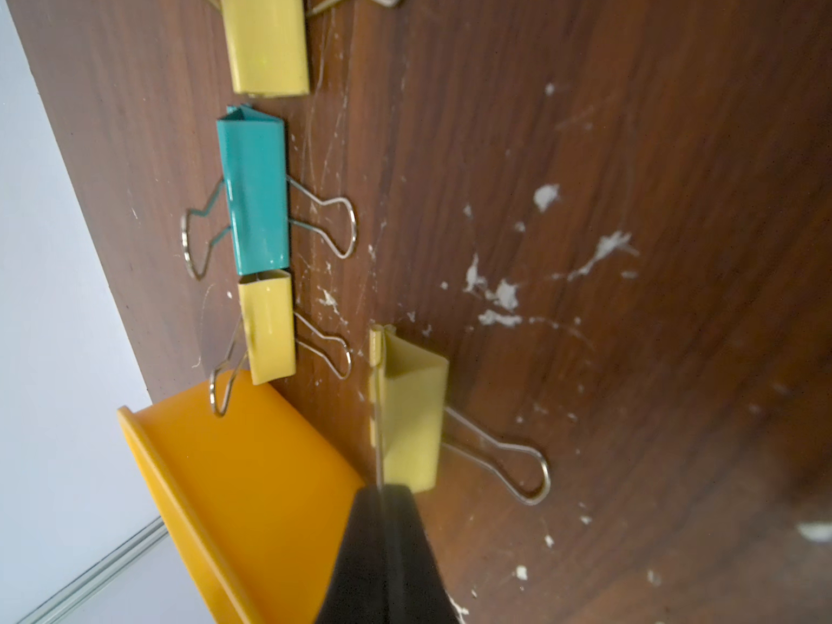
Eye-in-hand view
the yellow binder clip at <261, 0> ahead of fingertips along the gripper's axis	2.1in
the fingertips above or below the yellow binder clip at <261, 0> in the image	Below
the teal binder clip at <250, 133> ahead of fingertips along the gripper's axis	2.6in
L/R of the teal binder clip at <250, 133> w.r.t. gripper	Left
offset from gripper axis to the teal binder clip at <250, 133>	1.5in to the left / 3.2in up
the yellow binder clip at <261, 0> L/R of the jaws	Left
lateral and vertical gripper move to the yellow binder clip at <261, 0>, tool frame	1.1in to the left / 4.4in up
